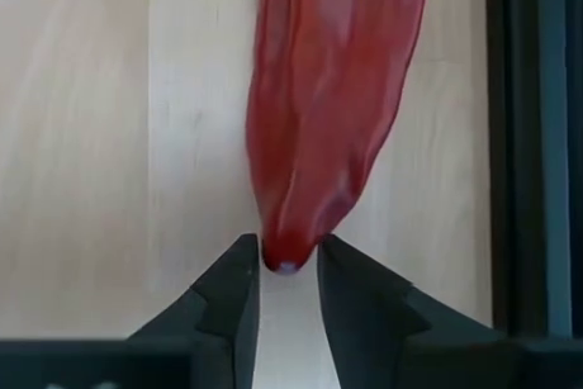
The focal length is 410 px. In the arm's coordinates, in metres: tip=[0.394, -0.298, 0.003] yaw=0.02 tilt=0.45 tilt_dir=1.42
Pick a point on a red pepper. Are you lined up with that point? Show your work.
Red pepper: pixel (340, 12)
Going straight down, the gripper lands at: (280, 264)
Offset right in the image ~ 0.013 m
Offset up in the image ~ 0.063 m
Image right, in the arm's axes = (cos(yaw), sin(yaw)) = (cos(0.02), sin(0.02)) = (1.000, 0.020)
Image up, in the arm's axes = (-sin(yaw), cos(yaw)) = (-0.020, 1.000)
Move = offset right * image right + offset up * image up = 0.013 * (1.000, 0.020) + 0.063 * (-0.020, 1.000) = (0.012, 0.063) m
New position = tip + move = (0.394, -0.298) + (0.012, 0.063) = (0.406, -0.235) m
Distance to move = sqrt(0.012**2 + 0.063**2) = 0.064 m
Lined up (within 0.02 m)? 0.064 >= 0.02, so no
